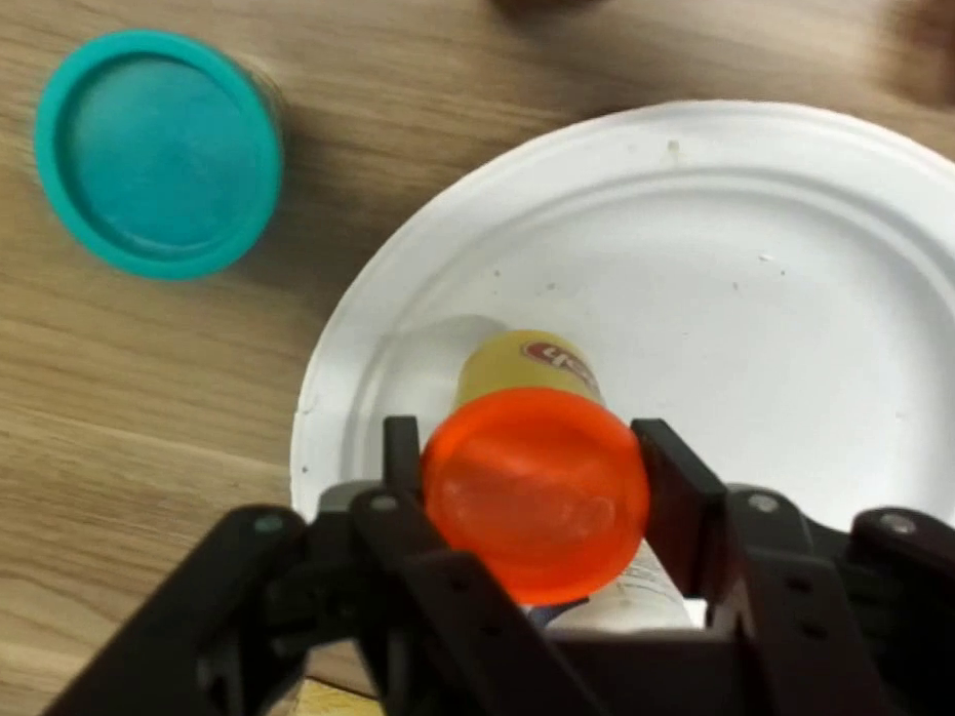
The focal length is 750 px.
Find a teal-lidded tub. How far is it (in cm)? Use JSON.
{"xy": [160, 157], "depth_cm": 15.9}
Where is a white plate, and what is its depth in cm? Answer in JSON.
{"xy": [776, 326], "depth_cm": 21.7}
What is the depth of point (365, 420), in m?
0.225
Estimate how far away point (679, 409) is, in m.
0.231
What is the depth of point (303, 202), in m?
0.212
